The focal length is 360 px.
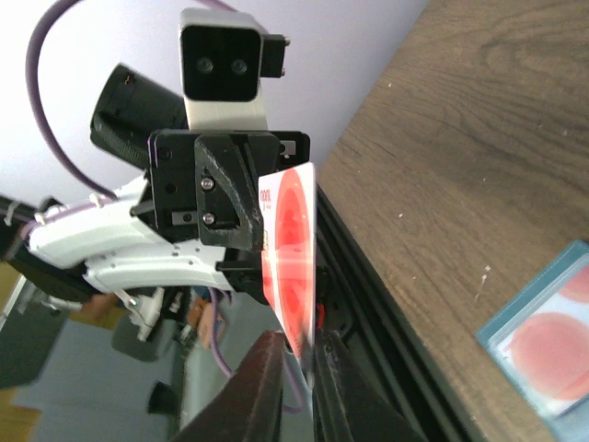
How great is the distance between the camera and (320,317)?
1.552 ft

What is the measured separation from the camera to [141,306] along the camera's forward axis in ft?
4.47

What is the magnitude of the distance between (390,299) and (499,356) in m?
0.14

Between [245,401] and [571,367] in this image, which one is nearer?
[245,401]

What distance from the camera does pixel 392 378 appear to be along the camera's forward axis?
0.35 meters

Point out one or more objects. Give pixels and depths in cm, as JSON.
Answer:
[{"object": "card", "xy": [290, 261], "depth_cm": 11.7}]

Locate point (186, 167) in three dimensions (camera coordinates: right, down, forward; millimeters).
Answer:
(-63, -32, 214)

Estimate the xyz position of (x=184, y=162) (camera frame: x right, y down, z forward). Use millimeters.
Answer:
(-64, -35, 212)

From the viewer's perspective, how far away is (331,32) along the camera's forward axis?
25.02 inches

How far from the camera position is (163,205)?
0.23 meters

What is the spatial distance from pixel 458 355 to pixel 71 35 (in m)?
0.69

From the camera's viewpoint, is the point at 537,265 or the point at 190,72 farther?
the point at 537,265

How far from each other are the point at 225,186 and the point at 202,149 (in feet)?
0.10

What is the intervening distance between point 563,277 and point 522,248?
1.88 inches

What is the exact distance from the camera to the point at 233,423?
5.2 centimetres

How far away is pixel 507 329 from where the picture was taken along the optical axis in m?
0.27

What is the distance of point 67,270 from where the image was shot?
45.5cm

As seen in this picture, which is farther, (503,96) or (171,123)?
(503,96)
